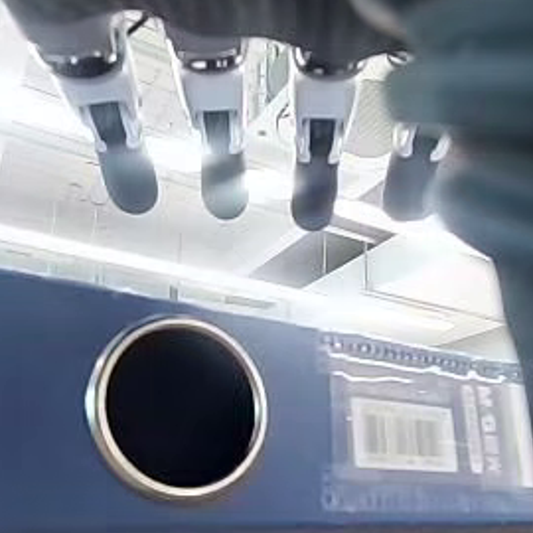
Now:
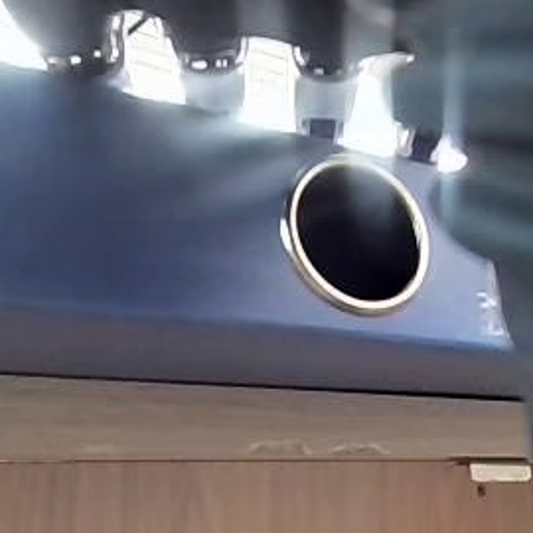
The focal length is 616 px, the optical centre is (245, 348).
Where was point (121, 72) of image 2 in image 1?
on the gripper
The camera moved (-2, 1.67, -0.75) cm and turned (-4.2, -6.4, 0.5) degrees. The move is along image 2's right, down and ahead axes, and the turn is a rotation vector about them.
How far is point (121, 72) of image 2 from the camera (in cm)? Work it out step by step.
In image 1: it moves with the camera, so can't triangulate
Depth: about 10.0 cm
